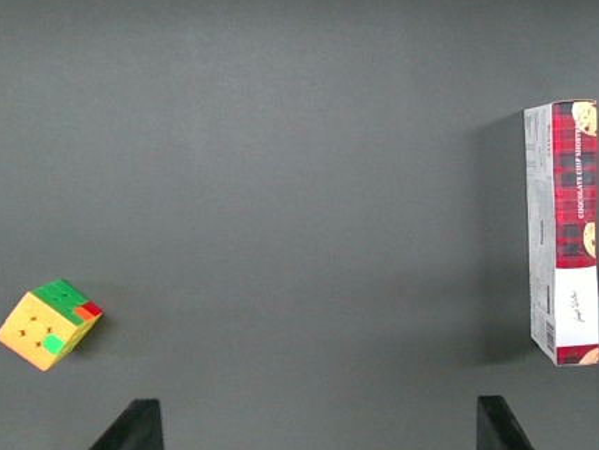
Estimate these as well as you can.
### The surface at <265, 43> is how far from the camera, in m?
Maybe 0.53 m.

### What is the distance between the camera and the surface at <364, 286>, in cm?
It's 55 cm away.

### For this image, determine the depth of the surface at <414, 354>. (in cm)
56 cm from the camera.

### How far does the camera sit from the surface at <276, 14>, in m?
I'd say 0.53 m.

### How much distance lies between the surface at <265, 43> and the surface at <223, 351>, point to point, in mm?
Around 314 mm.

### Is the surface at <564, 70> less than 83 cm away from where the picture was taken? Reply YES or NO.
YES

